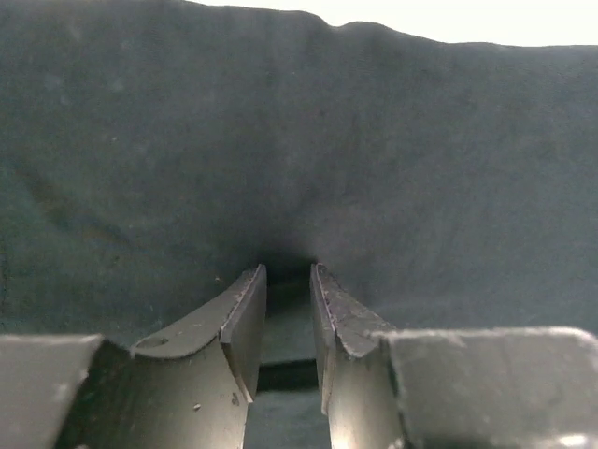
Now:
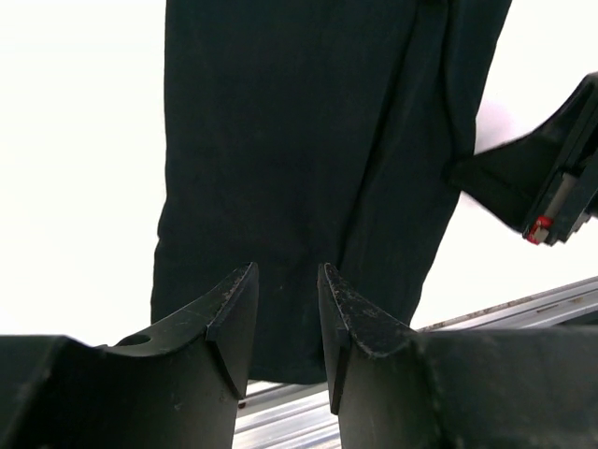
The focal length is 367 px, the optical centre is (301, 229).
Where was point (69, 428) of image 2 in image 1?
on the gripper
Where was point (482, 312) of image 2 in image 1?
out of view
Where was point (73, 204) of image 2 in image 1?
out of view
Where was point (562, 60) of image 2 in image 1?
out of view
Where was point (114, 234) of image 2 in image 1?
out of view
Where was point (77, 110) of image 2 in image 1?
out of view
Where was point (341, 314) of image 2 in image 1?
on the gripper
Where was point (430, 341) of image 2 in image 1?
on the gripper
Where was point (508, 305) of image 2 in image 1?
out of view
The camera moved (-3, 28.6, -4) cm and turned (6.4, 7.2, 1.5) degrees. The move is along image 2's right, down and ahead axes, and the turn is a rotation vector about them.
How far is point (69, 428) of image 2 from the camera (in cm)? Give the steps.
In image 1: it moves with the camera, so can't triangulate
Depth by eye ≈ 3.3 cm
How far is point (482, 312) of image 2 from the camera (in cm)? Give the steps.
In image 1: out of view, so can't triangulate
Depth by eye ≈ 36.8 cm
